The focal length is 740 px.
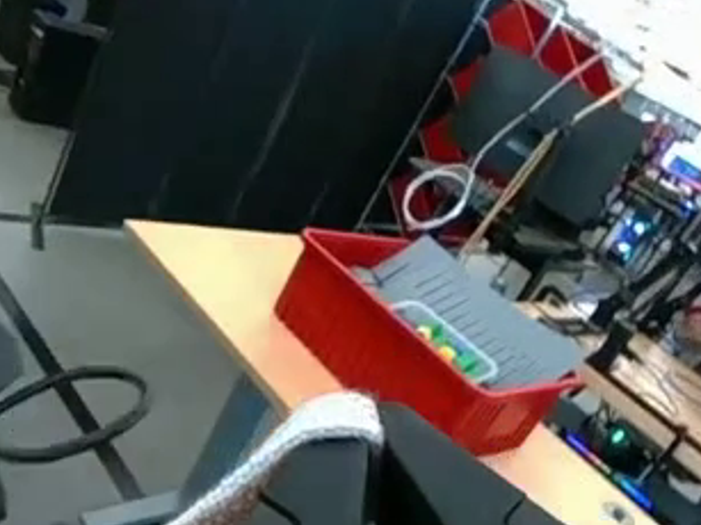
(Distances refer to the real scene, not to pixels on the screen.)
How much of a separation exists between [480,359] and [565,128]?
5.493ft

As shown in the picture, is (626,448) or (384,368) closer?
(384,368)

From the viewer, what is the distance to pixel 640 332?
270.1 centimetres

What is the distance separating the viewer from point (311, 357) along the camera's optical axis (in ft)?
5.46

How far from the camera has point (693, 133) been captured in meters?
3.79

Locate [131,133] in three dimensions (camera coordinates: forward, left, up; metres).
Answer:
(3.473, 1.025, 0.598)

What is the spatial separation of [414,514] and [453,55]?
434.5 centimetres

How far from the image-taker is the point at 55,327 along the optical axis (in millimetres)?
2861

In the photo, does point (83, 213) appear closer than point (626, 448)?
No

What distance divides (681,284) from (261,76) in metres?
2.09

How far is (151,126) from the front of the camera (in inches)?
137.77

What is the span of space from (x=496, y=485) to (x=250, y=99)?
372.9cm

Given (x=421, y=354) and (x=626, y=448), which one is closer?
(x=421, y=354)

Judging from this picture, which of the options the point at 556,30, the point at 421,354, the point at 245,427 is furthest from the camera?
the point at 556,30

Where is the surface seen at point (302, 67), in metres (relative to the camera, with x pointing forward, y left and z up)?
(3.751, 0.244, 0.956)

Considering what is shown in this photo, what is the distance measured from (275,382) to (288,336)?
21.6 cm

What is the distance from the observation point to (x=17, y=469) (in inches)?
83.01

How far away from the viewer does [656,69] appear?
3.79m

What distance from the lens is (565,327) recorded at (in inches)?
94.85

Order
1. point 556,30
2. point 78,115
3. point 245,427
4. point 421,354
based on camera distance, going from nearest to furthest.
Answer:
1. point 421,354
2. point 245,427
3. point 78,115
4. point 556,30

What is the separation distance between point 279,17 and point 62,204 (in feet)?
4.39

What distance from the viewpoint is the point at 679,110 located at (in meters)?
3.75

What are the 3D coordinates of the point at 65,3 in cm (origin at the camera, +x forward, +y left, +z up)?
(493.5, 189.1, 170.9)
